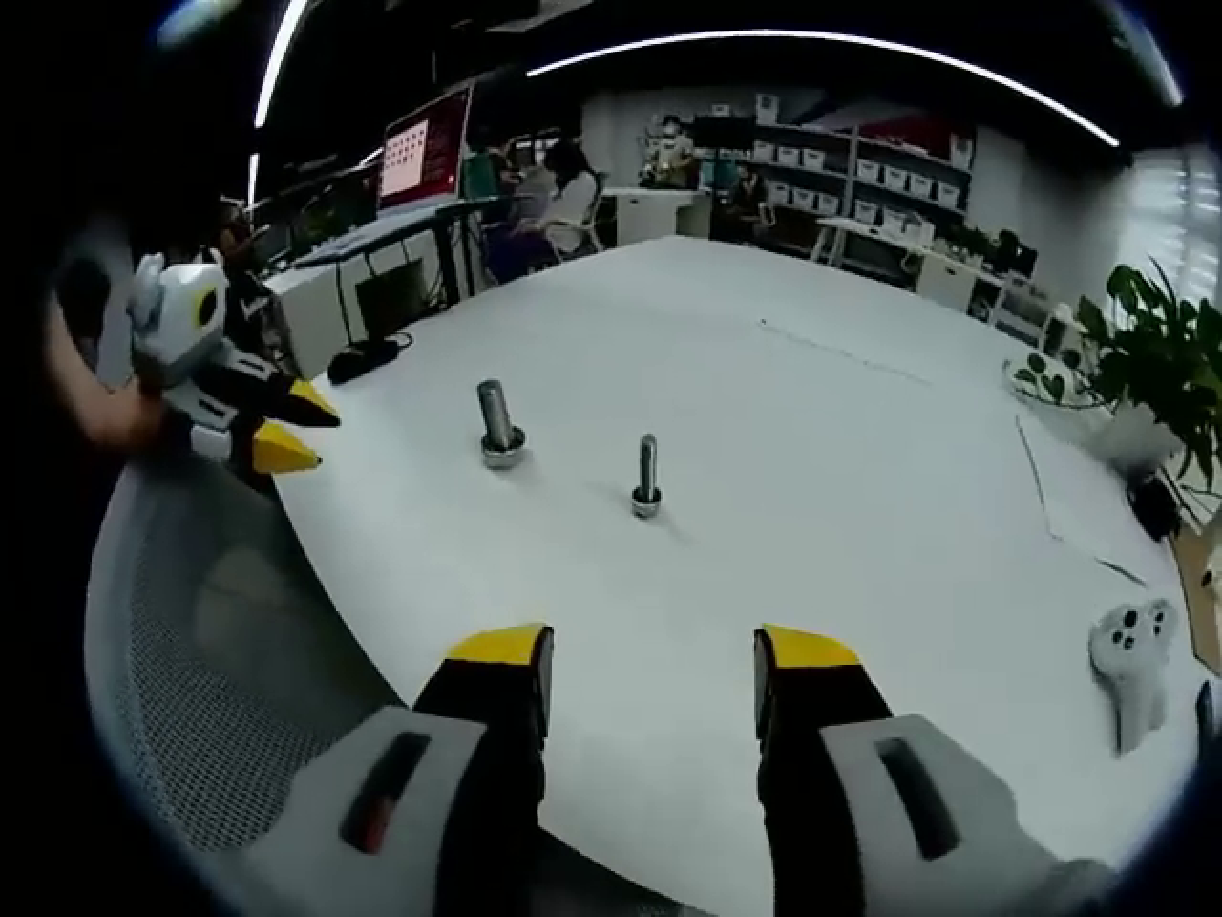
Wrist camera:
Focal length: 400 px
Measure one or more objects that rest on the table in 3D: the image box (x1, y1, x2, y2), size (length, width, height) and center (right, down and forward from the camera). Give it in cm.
1. metal bolt: [632, 434, 663, 518], [1.9, 1.0, 5.8], [2.2, 1.5, 25.1] cm

